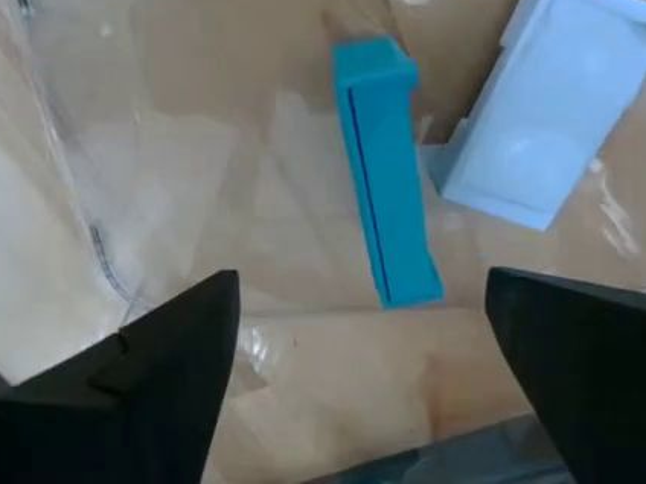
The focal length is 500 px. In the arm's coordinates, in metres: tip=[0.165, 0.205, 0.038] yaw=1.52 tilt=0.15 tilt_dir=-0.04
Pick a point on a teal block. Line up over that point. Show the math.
Teal block: at (381, 178)
Going straight down, the gripper lands at: (365, 256)
Offset right in the picture: about 0.003 m
Offset up in the picture: about 0.021 m
Picture right, in the arm's axes = (cos(yaw), sin(yaw)) = (cos(1.52), sin(1.52)) = (0.051, 0.999)
Picture up, in the arm's axes = (-sin(yaw), cos(yaw)) = (-0.999, 0.051)
Move = offset right * picture right + offset up * picture up = 0.003 * (0.051, 0.999) + 0.021 * (-0.999, 0.051) = (-0.021, 0.004) m
New position = tip + move = (0.165, 0.205) + (-0.021, 0.004) = (0.144, 0.209) m
Distance to move = sqrt((-0.021)^2 + 0.004^2) = 0.021 m
Already lined up (within 0.02 m)? 0.021 >= 0.02, so no
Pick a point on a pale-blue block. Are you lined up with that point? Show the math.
Pale-blue block: at (553, 96)
Going straight down, the gripper lands at: (365, 256)
Offset right in the picture: about 0.046 m
Offset up in the picture: about 0.033 m
Picture right, in the arm's axes = (cos(yaw), sin(yaw)) = (cos(1.52), sin(1.52)) = (0.051, 0.999)
Picture up, in the arm's axes = (-sin(yaw), cos(yaw)) = (-0.999, 0.051)
Move = offset right * picture right + offset up * picture up = 0.046 * (0.051, 0.999) + 0.033 * (-0.999, 0.051) = (-0.031, 0.048) m
New position = tip + move = (0.165, 0.205) + (-0.031, 0.048) = (0.134, 0.253) m
Distance to move = sqrt((-0.031)^2 + 0.048^2) = 0.057 m
Lined up (within 0.02 m)? 0.057 >= 0.02, so no
